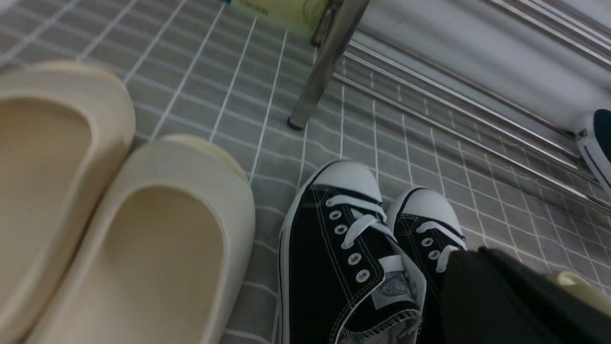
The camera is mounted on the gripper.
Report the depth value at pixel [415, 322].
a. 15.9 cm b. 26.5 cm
b

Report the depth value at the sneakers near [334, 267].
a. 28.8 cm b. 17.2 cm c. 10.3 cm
a

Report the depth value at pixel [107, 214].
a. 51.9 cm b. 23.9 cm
b

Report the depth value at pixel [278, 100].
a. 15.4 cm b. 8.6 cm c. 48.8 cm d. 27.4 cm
c

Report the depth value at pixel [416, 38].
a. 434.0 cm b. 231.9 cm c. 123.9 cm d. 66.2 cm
d

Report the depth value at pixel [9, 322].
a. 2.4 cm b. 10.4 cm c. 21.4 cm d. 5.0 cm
c

